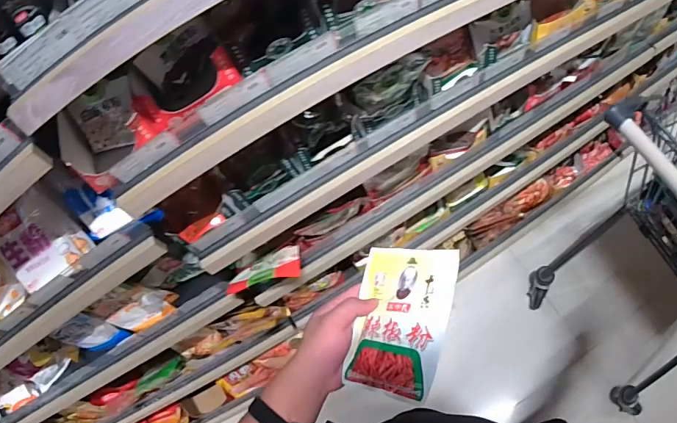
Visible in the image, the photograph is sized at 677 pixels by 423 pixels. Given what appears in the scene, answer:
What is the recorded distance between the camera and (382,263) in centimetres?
47.9

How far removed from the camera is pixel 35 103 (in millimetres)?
356

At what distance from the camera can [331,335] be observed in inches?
17.46

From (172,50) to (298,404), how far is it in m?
0.451

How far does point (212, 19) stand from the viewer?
0.557m

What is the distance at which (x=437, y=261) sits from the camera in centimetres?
43.7

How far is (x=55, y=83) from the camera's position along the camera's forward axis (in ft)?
1.179

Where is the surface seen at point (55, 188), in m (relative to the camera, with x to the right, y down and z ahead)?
(-0.421, -0.028, 0.573)

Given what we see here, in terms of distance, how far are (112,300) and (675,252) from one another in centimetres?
124.3

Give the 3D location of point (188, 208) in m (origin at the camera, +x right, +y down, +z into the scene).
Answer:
(-0.246, -0.002, 0.709)

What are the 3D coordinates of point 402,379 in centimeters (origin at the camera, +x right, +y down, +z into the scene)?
(5.6, 15.9, 40.1)

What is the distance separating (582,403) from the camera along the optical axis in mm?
1238

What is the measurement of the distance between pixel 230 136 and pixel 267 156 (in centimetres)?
16.4

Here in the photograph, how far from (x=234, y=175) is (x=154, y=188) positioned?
186 mm

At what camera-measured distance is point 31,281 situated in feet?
1.972

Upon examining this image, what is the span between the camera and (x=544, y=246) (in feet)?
4.924
